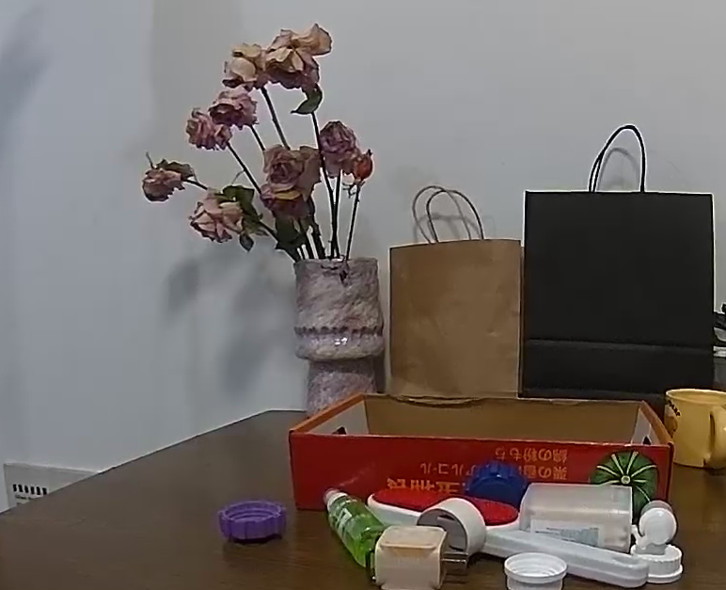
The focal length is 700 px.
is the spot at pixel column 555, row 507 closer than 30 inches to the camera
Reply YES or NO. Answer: YES
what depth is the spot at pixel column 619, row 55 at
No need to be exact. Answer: 38 inches
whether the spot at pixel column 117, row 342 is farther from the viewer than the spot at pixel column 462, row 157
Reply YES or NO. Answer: YES
